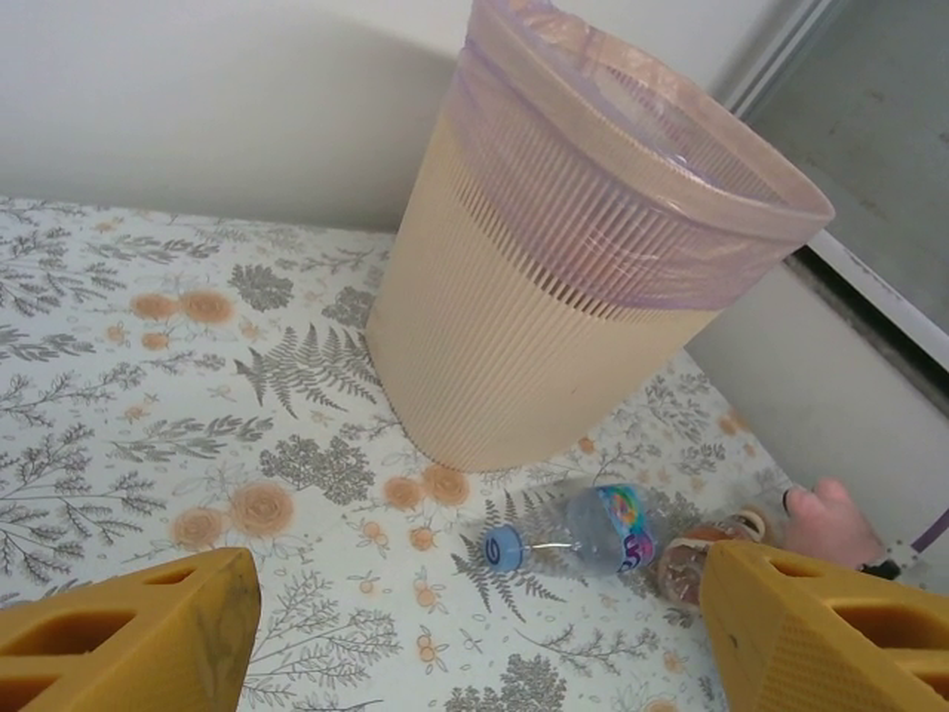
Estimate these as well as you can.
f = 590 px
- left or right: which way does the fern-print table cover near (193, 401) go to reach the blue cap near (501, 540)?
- right
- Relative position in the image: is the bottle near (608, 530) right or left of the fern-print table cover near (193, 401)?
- right
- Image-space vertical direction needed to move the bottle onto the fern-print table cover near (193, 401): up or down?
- up
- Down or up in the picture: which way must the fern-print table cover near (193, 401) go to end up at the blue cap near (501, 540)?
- down
